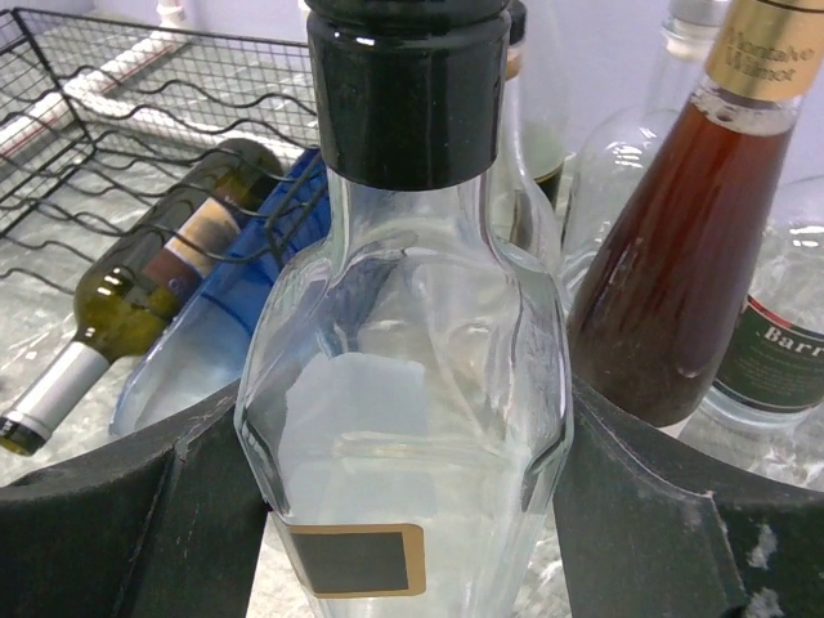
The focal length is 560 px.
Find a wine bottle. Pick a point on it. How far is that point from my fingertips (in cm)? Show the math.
Where the fingertips would meet: pixel (413, 376), depth ~ 14.9 cm
Wine bottle: pixel (134, 289), depth ~ 37.4 cm
Forward = object depth - fingertip depth = 37.4 - 14.9 = 22.5 cm
Right of the fingertips ~ -19.6 cm
Down from the fingertips ~ -3.0 cm
Total distance = sqrt(forward**2 + right**2 + down**2) = sqrt(22.5**2 + (-19.6)**2 + (-3.0)**2) = 30.0 cm
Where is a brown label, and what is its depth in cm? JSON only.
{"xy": [775, 37], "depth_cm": 14.7}
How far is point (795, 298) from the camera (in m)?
0.290
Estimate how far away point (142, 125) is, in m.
0.606
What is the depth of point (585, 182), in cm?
35.9
